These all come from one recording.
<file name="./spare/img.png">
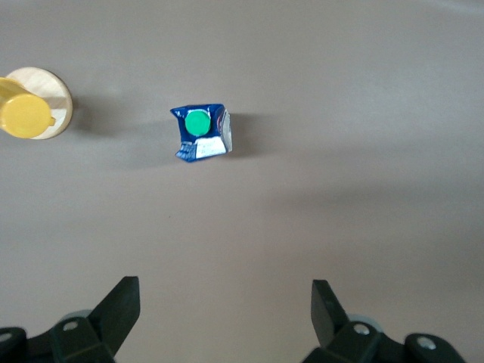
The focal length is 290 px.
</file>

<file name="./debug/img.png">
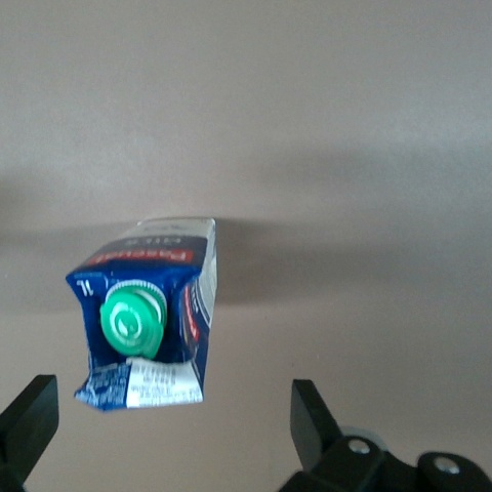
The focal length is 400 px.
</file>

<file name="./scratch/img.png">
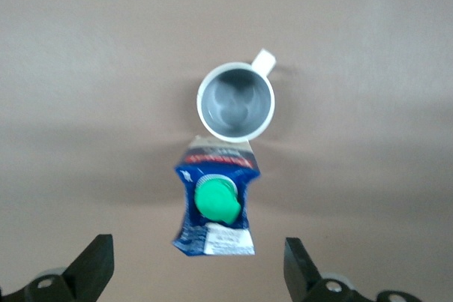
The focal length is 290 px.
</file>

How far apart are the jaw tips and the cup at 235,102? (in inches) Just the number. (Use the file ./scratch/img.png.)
10.6
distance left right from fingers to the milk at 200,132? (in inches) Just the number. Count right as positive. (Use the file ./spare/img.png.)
-1.8
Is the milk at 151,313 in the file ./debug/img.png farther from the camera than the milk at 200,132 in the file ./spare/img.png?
no
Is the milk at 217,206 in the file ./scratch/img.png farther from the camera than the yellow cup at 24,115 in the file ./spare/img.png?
no
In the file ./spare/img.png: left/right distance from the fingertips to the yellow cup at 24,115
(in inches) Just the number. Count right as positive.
-12.0
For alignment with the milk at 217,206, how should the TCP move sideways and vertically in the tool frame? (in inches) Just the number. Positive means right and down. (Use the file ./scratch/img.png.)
[0.4, -0.2]
